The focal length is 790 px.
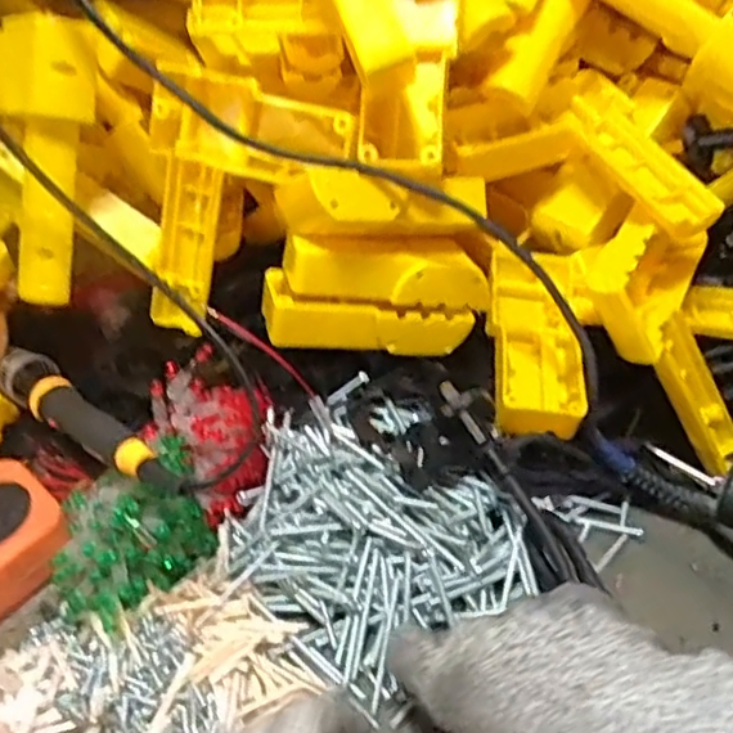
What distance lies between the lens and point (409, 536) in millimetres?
397

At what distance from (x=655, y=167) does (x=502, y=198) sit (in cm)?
10.7

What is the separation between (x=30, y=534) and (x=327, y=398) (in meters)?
0.173

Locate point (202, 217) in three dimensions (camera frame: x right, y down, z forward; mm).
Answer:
(-93, -84, 446)

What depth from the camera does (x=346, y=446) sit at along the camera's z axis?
1.415ft

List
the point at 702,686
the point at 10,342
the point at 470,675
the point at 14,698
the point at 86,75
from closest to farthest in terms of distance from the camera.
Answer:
1. the point at 702,686
2. the point at 470,675
3. the point at 14,698
4. the point at 86,75
5. the point at 10,342

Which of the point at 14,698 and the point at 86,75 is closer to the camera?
the point at 14,698

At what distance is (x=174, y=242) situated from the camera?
45.3 cm

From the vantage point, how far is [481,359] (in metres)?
0.463

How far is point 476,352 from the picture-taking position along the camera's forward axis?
46.6 cm

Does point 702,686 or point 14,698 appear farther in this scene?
point 14,698

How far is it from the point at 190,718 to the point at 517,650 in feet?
0.542

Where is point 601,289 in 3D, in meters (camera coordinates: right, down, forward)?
(0.116, -0.038, 0.388)

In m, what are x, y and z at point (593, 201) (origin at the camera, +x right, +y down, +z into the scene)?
(0.138, -0.100, 0.476)

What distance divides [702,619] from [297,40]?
362 mm

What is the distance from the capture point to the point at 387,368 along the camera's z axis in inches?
18.14

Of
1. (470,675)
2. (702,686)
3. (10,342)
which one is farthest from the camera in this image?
(10,342)

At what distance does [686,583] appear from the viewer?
403mm

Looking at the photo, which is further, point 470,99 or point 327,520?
point 470,99

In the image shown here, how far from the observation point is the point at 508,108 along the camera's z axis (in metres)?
0.454

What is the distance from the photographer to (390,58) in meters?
0.370

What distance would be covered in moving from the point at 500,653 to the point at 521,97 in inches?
11.93

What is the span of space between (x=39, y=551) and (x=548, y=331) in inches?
11.48
